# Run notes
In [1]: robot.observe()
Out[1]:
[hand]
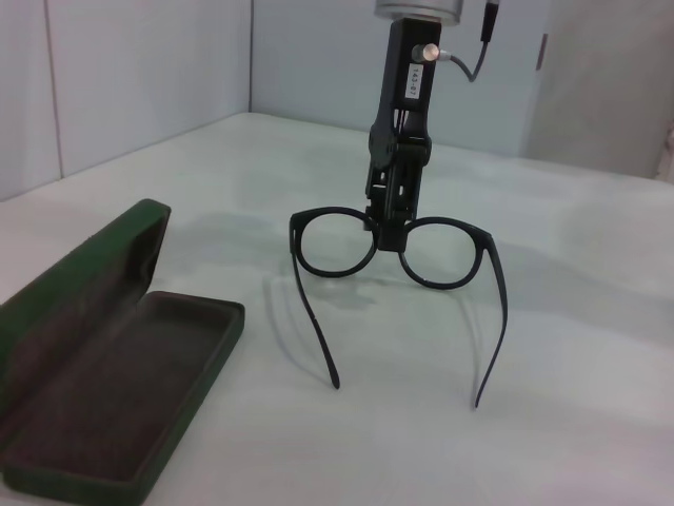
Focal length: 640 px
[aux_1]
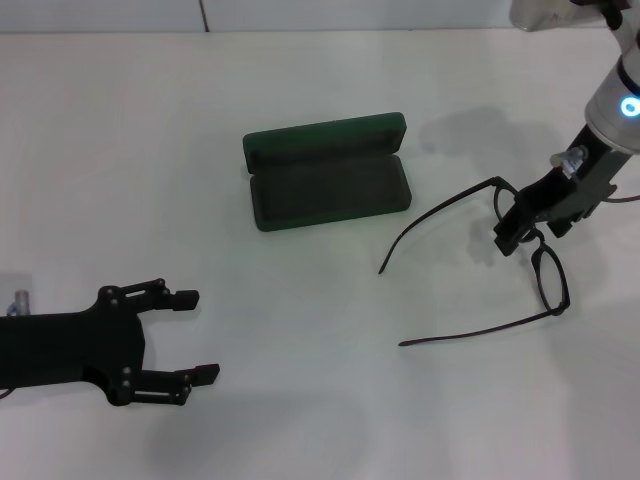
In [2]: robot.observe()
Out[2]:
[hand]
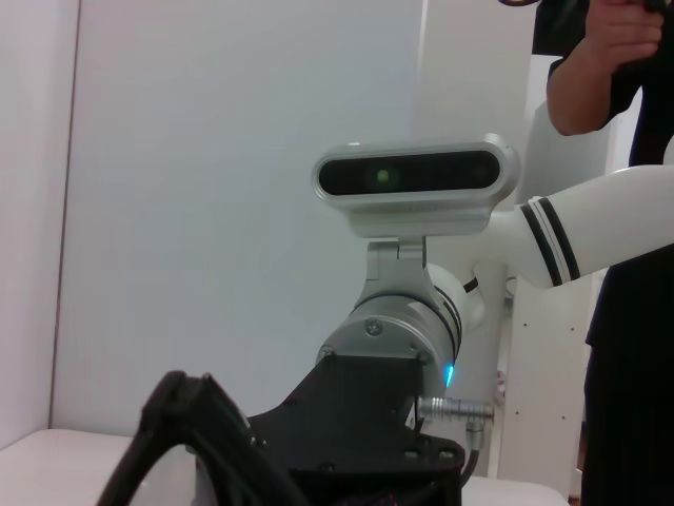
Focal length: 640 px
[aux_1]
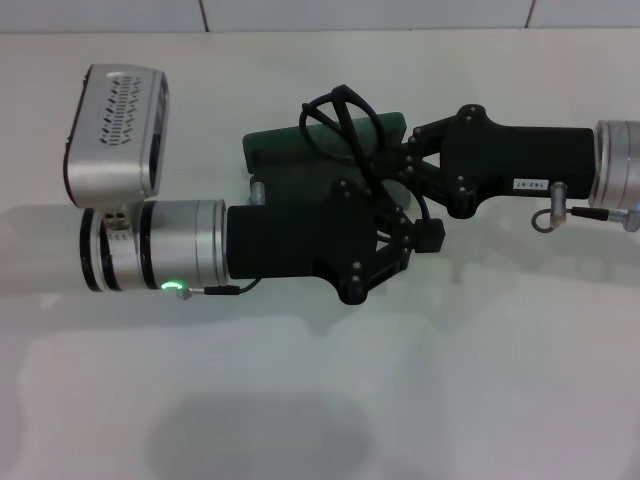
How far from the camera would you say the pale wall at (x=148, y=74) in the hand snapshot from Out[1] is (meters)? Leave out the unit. 0.70
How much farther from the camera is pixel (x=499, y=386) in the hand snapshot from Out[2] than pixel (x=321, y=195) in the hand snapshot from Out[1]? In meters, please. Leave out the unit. 1.11
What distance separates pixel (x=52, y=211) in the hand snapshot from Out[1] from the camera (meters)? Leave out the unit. 0.55
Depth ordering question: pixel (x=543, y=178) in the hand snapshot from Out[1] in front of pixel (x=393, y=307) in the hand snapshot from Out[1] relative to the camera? no
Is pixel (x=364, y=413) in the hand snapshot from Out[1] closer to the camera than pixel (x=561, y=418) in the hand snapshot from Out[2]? yes
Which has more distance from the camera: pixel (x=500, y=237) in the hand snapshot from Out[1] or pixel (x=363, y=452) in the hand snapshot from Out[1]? pixel (x=500, y=237) in the hand snapshot from Out[1]
